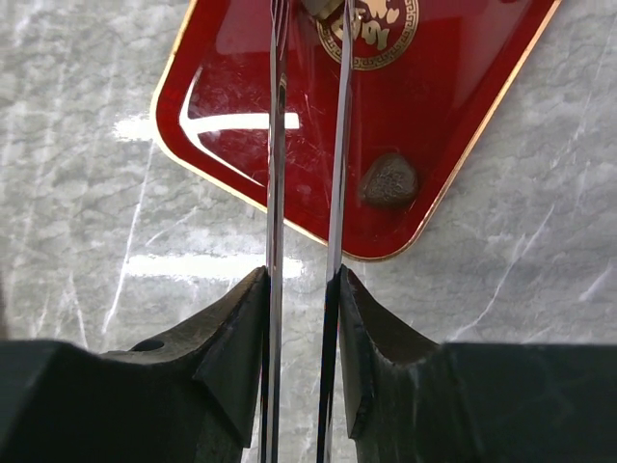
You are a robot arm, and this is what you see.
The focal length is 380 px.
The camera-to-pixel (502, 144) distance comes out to 20.9 centimeters.
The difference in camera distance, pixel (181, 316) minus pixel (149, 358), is 21.7 centimeters.
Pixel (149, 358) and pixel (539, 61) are 23.3 centimeters apart.
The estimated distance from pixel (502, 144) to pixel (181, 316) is 22.8 centimeters.
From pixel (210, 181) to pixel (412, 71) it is 13.6 centimeters.
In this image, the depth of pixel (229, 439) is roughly 8.1 centimeters.
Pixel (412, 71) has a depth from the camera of 20.8 centimeters.
